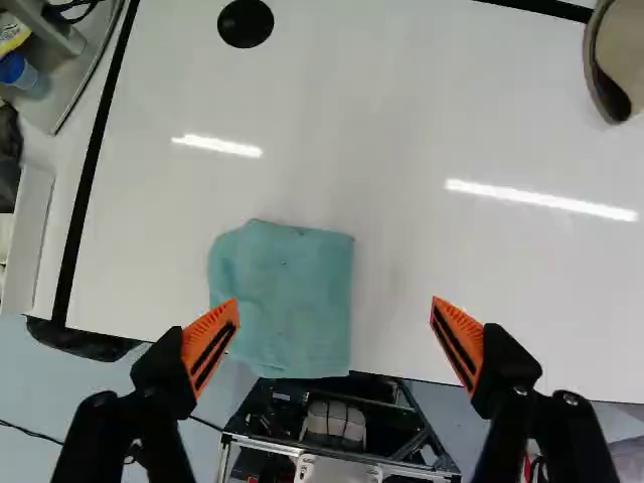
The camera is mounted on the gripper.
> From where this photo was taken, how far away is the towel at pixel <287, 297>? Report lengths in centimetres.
31.5 centimeters
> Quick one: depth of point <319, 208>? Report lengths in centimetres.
34.4 centimeters
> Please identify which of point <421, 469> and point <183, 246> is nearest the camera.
point <183, 246>
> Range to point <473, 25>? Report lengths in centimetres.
36.5 centimeters
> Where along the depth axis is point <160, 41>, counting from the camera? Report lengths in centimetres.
35.8 centimeters
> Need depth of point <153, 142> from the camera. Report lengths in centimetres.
34.6 centimeters
